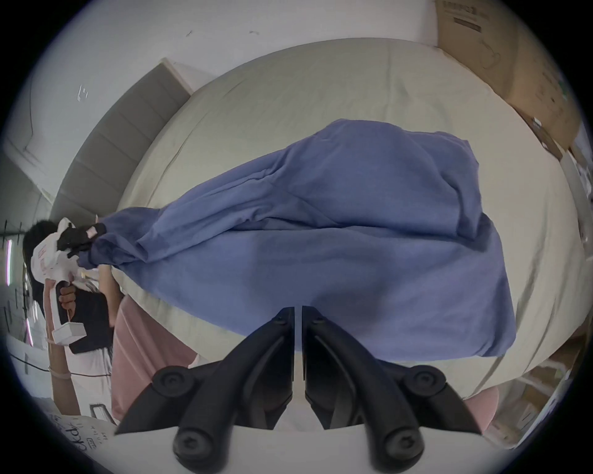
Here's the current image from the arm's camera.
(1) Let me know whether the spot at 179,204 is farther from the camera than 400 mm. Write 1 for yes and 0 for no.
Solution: 0
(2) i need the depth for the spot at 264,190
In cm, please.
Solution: Looks like 17.8 cm.
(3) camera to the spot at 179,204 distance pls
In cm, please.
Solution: Roughly 20.5 cm.
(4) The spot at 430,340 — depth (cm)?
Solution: Roughly 10.1 cm.
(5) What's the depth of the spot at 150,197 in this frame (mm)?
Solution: Its depth is about 350 mm.
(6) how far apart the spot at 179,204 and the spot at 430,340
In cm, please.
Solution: 31.9 cm or so.
